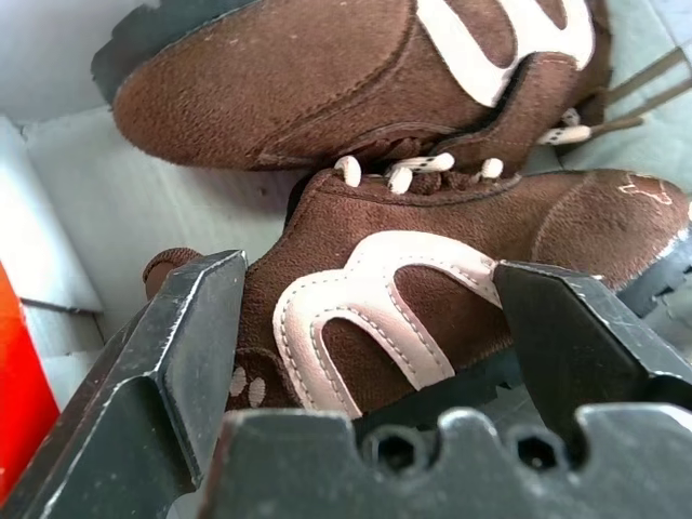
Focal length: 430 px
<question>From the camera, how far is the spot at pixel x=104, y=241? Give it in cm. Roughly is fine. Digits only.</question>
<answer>14</answer>
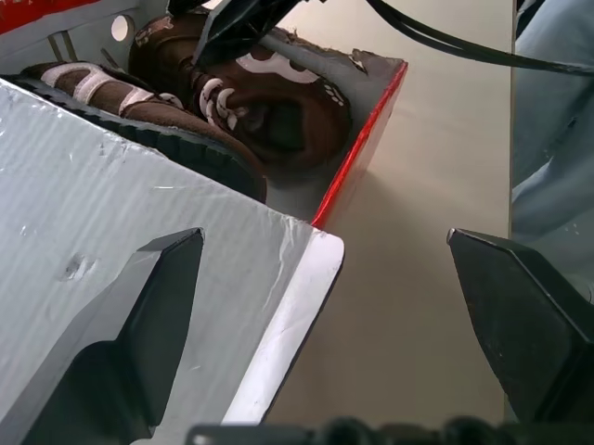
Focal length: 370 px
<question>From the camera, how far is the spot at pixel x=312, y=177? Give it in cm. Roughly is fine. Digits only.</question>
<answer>25</answer>
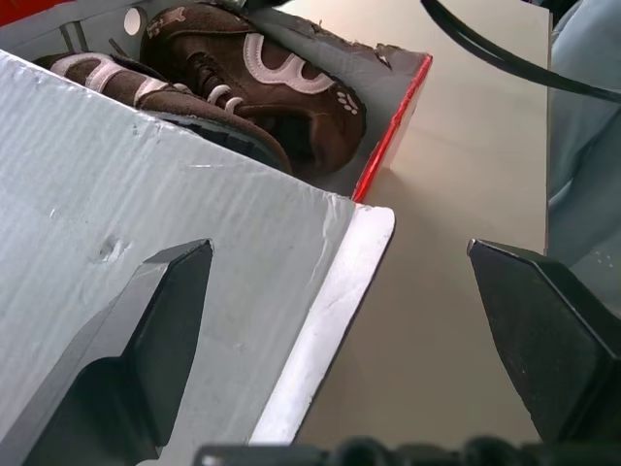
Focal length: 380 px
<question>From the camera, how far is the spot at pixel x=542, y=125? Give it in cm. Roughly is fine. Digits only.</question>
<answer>34</answer>
